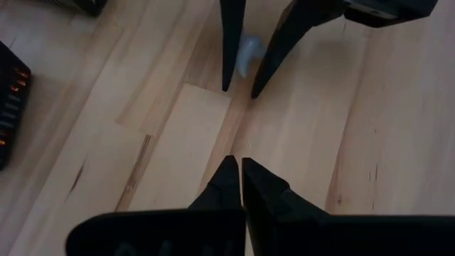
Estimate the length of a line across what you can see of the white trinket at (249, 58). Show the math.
Actual size ≈ 3.0 cm
Edges: (246, 75), (255, 35)
Size in the image = √((255 - 246)² + (75 - 35)²) = 41 px
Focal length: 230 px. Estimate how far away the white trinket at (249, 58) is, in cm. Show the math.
Distance from the camera = focal length × actual size / size in the image = 230 × 3.0 / 41 = 16.8 cm
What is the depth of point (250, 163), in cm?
9.9
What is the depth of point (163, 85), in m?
0.187
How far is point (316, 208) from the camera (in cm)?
6.3
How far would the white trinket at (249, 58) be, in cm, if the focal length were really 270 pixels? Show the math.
Distance from the camera = focal length × actual size / size in the image = 270 × 3.0 / 41 = 19.8 cm
